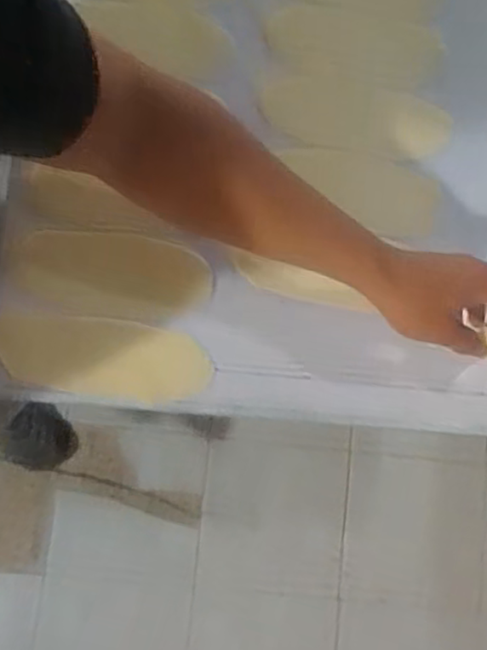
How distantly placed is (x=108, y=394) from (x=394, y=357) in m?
0.271

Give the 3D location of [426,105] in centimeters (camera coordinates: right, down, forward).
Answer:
(19.0, -22.9, 68.3)

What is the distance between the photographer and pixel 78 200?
61.9cm

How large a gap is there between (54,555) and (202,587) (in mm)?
316

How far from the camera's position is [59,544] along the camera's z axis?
54.85 inches

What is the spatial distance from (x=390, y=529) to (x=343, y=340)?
98.6cm

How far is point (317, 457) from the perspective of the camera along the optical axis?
1.395 m

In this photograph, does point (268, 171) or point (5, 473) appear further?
point (5, 473)

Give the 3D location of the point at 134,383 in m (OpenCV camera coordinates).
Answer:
(-0.101, 0.054, 0.610)

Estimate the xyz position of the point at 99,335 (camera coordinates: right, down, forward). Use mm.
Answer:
(-134, 9, 613)

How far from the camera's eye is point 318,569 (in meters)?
1.397

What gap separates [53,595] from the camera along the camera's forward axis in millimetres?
1371

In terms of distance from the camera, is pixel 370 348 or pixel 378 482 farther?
pixel 378 482

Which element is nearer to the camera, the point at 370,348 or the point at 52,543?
the point at 370,348

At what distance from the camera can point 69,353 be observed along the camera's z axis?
608 millimetres

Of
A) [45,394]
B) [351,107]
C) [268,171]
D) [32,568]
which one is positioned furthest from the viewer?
[32,568]

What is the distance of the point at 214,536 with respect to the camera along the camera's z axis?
55.36 inches

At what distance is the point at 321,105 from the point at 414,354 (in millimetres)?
264

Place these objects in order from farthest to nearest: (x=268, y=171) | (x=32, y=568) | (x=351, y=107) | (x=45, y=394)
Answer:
(x=32, y=568) → (x=351, y=107) → (x=45, y=394) → (x=268, y=171)

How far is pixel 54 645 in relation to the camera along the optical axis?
1366 millimetres

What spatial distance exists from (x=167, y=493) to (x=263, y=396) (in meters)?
0.872

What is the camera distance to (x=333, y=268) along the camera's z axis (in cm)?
50.9

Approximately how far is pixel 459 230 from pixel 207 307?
26.8 cm
